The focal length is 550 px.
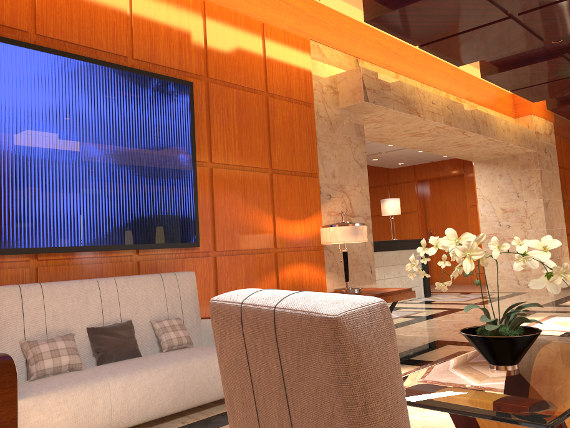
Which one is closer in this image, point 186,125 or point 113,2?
point 113,2

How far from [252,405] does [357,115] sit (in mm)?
6073

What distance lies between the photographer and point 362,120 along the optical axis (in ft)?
23.0

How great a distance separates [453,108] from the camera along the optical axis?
827 centimetres

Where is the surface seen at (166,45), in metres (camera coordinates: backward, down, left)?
(-4.71, -1.46, 1.03)

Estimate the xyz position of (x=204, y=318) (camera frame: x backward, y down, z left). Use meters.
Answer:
(-4.35, 0.81, 0.63)

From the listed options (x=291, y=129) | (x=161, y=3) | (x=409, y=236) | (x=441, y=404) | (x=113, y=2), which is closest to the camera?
(x=441, y=404)

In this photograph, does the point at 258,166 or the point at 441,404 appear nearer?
the point at 441,404

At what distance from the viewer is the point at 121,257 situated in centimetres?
425

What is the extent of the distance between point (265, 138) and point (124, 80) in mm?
1678

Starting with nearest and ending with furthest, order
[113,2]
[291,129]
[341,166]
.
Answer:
[113,2], [291,129], [341,166]

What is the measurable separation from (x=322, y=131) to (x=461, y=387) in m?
4.49

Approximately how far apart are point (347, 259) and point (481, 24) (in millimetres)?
2840

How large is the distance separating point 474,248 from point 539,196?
9.66 metres

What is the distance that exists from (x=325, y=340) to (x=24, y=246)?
3273mm

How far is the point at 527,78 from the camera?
25.5ft

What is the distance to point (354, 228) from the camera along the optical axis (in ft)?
17.1

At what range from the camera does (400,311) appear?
9.00 m

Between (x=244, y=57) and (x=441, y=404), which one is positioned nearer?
(x=441, y=404)

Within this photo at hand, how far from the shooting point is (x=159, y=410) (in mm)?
3499

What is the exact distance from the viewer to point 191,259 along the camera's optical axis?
15.5 feet

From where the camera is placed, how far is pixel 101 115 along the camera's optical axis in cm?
413

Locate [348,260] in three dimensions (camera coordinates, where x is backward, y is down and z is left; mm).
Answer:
(-6505, 540, -746)
